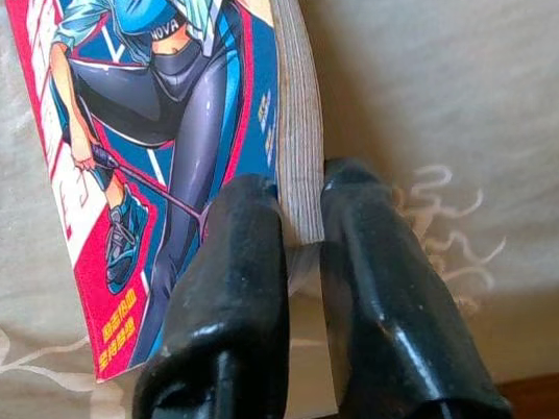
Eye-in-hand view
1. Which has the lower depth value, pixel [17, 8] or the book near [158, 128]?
the book near [158, 128]
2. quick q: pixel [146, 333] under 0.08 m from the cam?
no
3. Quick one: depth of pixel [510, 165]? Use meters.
approximately 0.127 m
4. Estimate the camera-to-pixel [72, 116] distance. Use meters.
approximately 0.198 m
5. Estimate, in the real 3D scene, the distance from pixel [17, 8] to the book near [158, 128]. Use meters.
approximately 0.127 m
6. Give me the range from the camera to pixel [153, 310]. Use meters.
approximately 0.159 m
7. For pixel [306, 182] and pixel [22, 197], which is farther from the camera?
pixel [22, 197]
